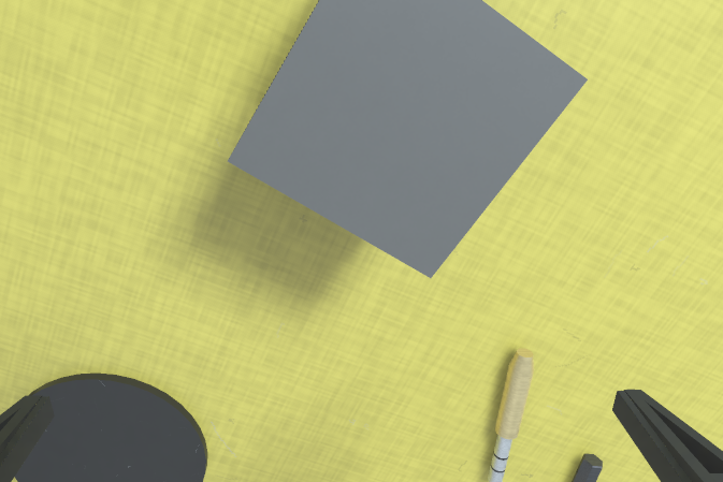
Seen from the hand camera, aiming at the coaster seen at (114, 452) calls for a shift down.
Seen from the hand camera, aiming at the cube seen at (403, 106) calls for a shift up.
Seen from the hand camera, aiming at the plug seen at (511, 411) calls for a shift down.
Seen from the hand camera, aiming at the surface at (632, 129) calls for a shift up.
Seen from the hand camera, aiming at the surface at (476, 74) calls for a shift up.
